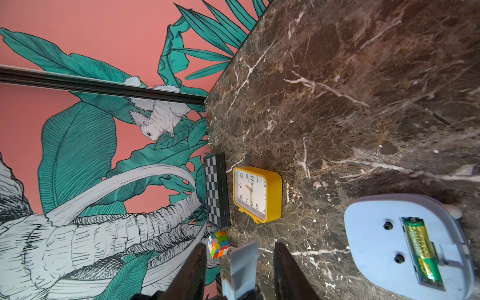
In image coordinates, the yellow clock lies on the following side of the gripper: right.
The horizontal direction the yellow clock must move in the image to reach the green battery is right.
Distance to the camera of the yellow clock, compared with the green battery: farther.
